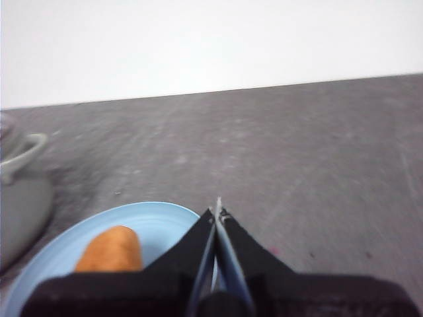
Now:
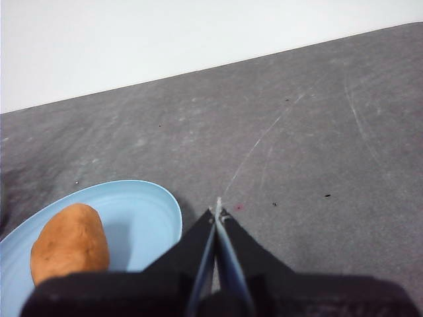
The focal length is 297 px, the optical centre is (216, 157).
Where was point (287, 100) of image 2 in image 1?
[334, 138]
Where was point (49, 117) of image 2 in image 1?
[98, 117]
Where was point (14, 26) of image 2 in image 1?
[78, 26]
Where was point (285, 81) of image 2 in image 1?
[333, 115]
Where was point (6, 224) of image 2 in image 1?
[50, 225]
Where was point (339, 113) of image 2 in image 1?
[389, 163]
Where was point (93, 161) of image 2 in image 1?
[135, 172]
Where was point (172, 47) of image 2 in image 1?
[222, 64]
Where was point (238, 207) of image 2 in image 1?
[273, 251]
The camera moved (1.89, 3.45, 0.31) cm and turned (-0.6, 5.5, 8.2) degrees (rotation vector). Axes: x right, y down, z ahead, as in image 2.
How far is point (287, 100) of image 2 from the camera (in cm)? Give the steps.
Same point in image 1: (334, 138)
Lens distortion: small
With the camera's turn undone = (334, 138) rotated by (0.6, -5.5, -8.2) degrees = (298, 121)
Disparity in y = 121 − 100 = 21 px
Pixels from centre = 121 − 157 = -36 px
Depth = (focal length × move down − pixels from centre × move ahead) / disparity = (297 × 3.45 − (-36) × 0.31) / 21 = (1024.65 − (-11.16)) / 21 = 1035.81 / 21 = 49.3 cm
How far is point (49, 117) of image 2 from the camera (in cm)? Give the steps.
Same point in image 1: (98, 117)
Lens distortion: small
With the camera's turn undone = (98, 117) rotated by (0.6, -5.5, -8.2) degrees = (58, 132)
Disparity in y = 132 − 117 = 15 px
Pixels from centre = 132 − 157 = -25 px
Depth = (focal length × move down − pixels from centre × move ahead) / disparity = (297 × 3.45 − (-25) × 0.31) / 15 = (1024.65 − (-7.75)) / 15 = 1032.4 / 15 = 68.8 cm
